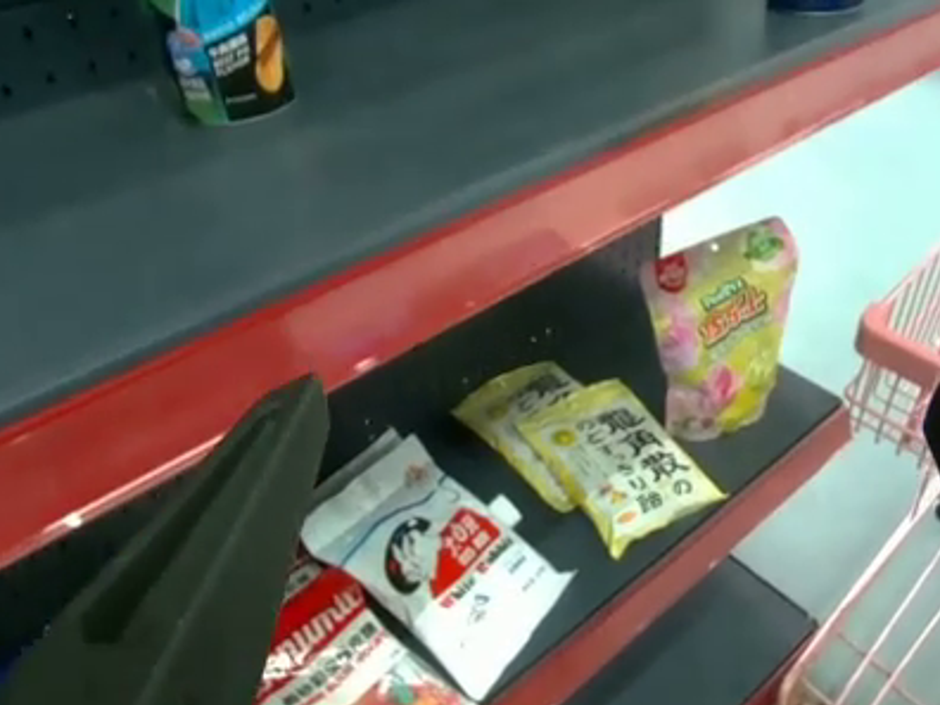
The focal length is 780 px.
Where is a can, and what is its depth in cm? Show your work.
Pixel: (229, 62)
Edge pixels: (172, 67), (280, 40)
Apparent span = sqrt((280 - 172)**2 + (67 - 40)**2) = 111 px
Actual span ~ 5.6 cm
Depth = focal length * actual span / apparent span = 780 * 5.6 / 111 = 39.4 cm
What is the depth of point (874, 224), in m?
2.01
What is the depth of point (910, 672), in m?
1.06
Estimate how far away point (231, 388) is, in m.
0.29
